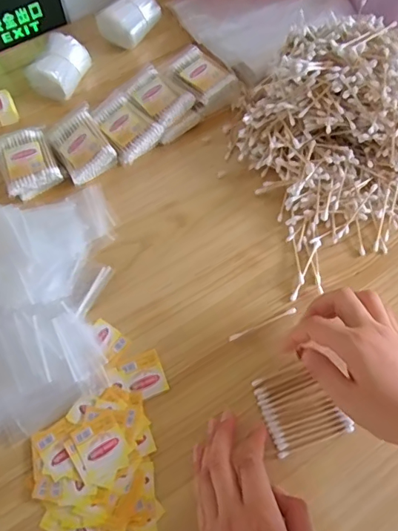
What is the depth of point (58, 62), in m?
0.582
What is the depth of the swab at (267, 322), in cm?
45.3
